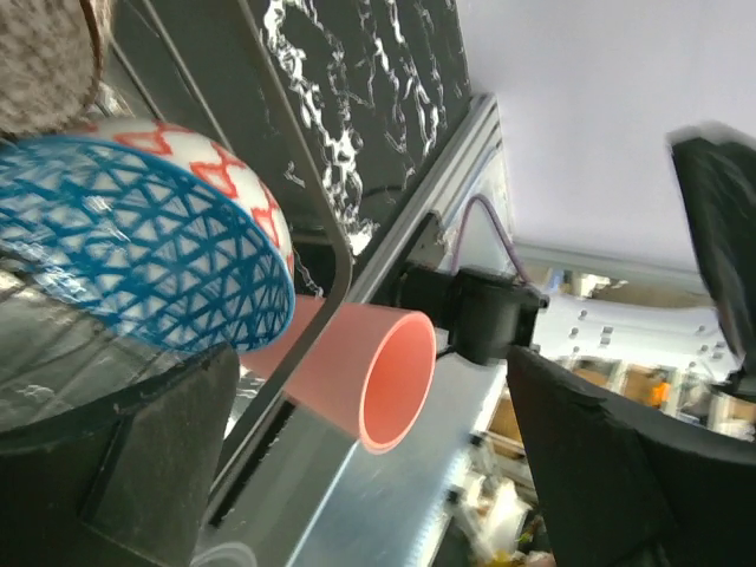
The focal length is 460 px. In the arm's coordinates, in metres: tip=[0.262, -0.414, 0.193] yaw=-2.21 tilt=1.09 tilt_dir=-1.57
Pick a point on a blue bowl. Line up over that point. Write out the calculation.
Blue bowl: pixel (122, 235)
Spot straight below the gripper: (201, 297)
Error right in the picture ≈ -0.021 m
Error up in the picture ≈ 0.029 m
Picture right, in the arm's axes = (cos(yaw), sin(yaw)) = (cos(-2.21), sin(-2.21)) = (-0.597, -0.803)
Picture up, in the arm's axes = (-sin(yaw), cos(yaw)) = (0.803, -0.597)
Move = error right × picture right + error up × picture up = -0.021 × (-0.597, -0.803) + 0.029 × (0.803, -0.597) = (0.036, 0.000) m
Target = tip + move = (0.262, -0.414) + (0.036, 0.000) = (0.298, -0.414) m
Length of the move = √(0.036² + 0.000²) = 0.036 m
Lined up already (within 0.02 m)? 0.036 ≥ 0.02, so no
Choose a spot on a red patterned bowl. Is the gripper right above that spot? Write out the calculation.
Red patterned bowl: pixel (177, 144)
Spot straight below the gripper: (201, 297)
Error right in the picture ≈ -0.018 m
Error up in the picture ≈ 0.063 m
Picture right, in the arm's axes = (cos(yaw), sin(yaw)) = (cos(-2.21), sin(-2.21)) = (-0.597, -0.803)
Picture up, in the arm's axes = (-sin(yaw), cos(yaw)) = (0.803, -0.597)
Move = error right × picture right + error up × picture up = -0.018 × (-0.597, -0.803) + 0.063 × (0.803, -0.597) = (0.061, -0.023) m
Target = tip + move = (0.262, -0.414) + (0.061, -0.023) = (0.323, -0.437) m
Length of the move = √(0.061² + (-0.023)²) = 0.065 m
Lined up (within 0.02 m)? 0.065 ≥ 0.02, so no
